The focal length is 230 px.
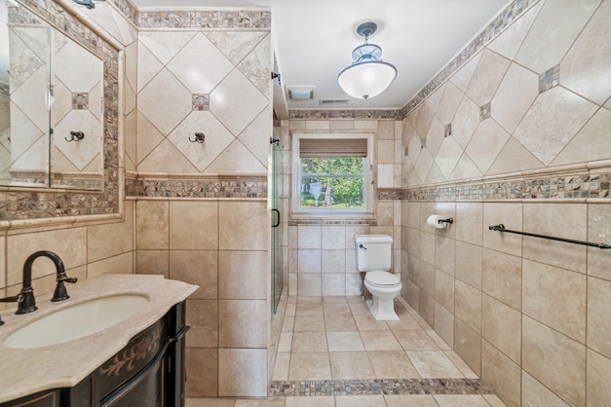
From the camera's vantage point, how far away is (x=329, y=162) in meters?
2.96

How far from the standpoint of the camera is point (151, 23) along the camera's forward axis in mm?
1441

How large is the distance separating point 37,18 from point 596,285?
251 centimetres

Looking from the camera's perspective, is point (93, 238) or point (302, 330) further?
point (302, 330)

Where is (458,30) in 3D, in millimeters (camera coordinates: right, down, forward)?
(1026, -1158, 1561)

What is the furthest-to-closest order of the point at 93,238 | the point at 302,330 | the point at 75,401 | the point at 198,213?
the point at 302,330
the point at 198,213
the point at 93,238
the point at 75,401

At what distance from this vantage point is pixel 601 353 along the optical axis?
93cm

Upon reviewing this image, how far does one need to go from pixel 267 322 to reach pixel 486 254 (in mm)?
1458

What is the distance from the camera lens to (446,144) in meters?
1.92

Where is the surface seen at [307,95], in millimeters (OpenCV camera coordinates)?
(23, -1136, 2475)

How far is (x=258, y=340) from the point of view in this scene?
4.67 ft

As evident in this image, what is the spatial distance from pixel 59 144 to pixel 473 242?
2370 millimetres

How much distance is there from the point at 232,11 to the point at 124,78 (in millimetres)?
750

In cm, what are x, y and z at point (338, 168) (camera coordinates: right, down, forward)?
(42, -44, 297)

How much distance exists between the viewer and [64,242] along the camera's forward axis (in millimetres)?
1035

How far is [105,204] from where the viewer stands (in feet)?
4.09

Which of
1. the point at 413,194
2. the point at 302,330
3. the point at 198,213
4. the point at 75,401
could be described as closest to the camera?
the point at 75,401

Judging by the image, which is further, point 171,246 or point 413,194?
point 413,194

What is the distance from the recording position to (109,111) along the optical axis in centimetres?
128

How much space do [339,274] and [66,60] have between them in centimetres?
274

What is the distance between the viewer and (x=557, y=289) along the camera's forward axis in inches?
42.9

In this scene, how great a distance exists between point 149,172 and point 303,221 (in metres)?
1.72

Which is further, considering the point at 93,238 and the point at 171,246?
the point at 171,246
